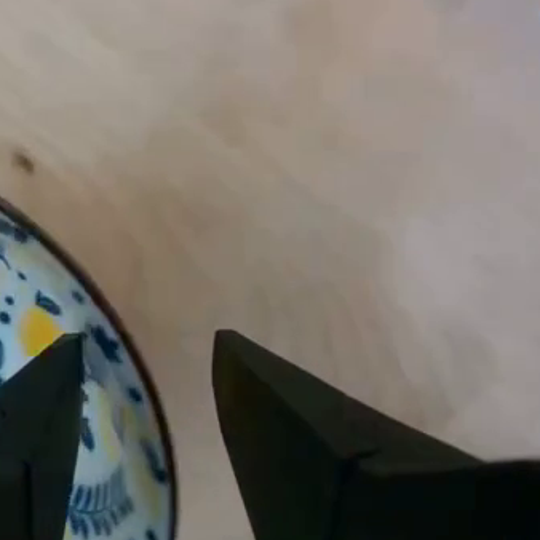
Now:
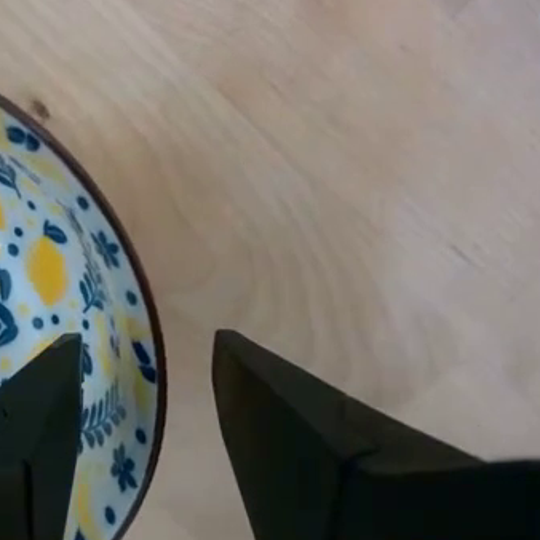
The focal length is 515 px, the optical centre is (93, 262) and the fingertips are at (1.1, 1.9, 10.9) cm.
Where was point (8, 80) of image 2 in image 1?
out of view
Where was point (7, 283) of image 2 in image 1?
out of view
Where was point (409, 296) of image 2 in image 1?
[434, 311]
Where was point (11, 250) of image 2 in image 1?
[3, 318]
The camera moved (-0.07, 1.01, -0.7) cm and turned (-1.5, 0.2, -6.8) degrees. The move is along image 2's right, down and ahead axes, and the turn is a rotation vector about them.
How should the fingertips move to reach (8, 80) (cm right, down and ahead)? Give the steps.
Same point in image 1: out of view, so can't triangulate
Depth by eye ≈ 14.1 cm
Right of the camera = (x - centre x) · depth / focal length = (8 - 93) · 14.1 / 515 = -2.3 cm
Down from the camera = (y - centre y) · depth / focal length = (80 - 262) · 14.1 / 515 = -5.0 cm
From the fingertips = (right, down, depth) - fingertips = (-2.3, -5.0, 14.1) - (1.1, 1.9, 10.9) = (-3.4, -6.9, 3.2) cm
Would the fingertips close on that exact spot? no
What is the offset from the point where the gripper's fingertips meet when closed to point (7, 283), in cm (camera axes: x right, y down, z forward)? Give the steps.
Same point in image 1: out of view, so can't triangulate
Depth by eye ≈ 14.2 cm
Right of the camera = (x - centre x) · depth / focal length = (7 - 93) · 14.2 / 515 = -2.4 cm
Down from the camera = (y - centre y) · depth / focal length = (283 - 262) · 14.2 / 515 = 0.6 cm
From the fingertips = (right, down, depth) - fingertips = (-2.4, 0.6, 14.2) - (1.1, 1.9, 10.9) = (-3.5, -1.3, 3.3) cm
Would the fingertips close on that exact spot? no
